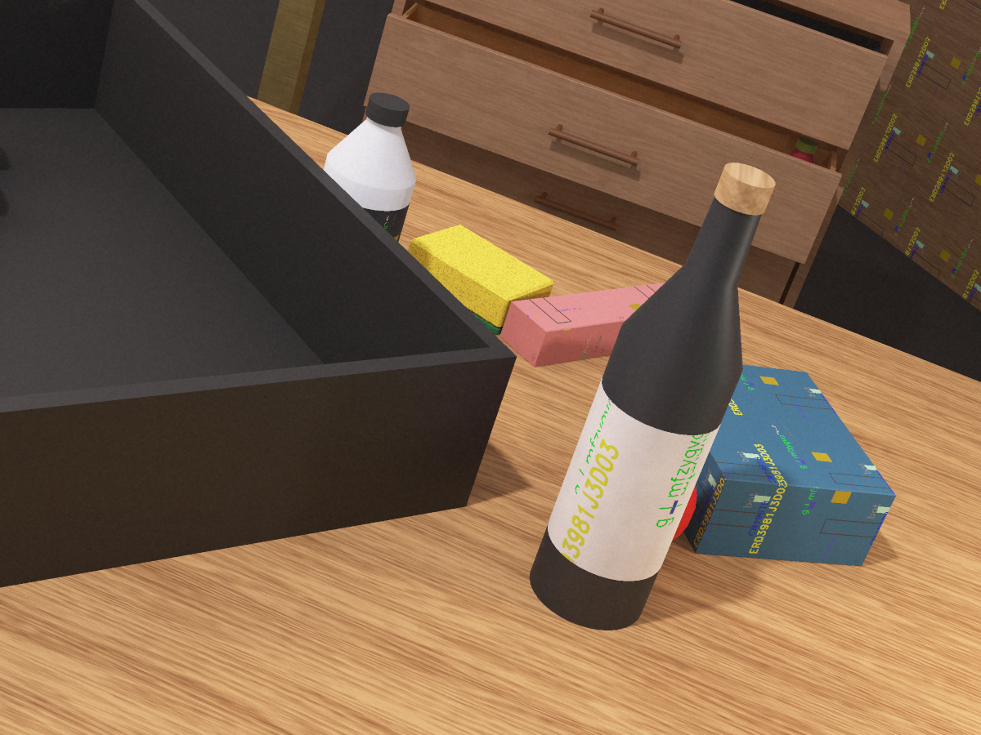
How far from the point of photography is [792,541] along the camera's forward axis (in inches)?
46.39

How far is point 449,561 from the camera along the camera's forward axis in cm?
107.5

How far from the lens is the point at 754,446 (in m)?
1.18

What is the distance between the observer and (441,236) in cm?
139.8

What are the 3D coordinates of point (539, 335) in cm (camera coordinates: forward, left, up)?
(131.5, -3.8, 2.5)

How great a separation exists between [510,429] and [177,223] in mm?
332

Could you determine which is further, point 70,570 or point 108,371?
point 108,371

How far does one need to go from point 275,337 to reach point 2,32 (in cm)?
38.9

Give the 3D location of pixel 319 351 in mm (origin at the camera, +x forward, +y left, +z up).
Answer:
(1237, 125, 12)

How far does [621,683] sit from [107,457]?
1.094ft

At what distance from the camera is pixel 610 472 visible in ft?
3.30

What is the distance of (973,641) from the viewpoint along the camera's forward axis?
1168mm

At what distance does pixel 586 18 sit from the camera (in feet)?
7.96

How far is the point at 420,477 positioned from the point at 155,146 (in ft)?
1.55

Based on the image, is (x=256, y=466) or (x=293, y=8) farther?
(x=293, y=8)

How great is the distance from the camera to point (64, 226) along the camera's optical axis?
1298 millimetres

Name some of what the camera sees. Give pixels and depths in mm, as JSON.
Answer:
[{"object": "box", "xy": [786, 478], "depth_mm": 1155}]
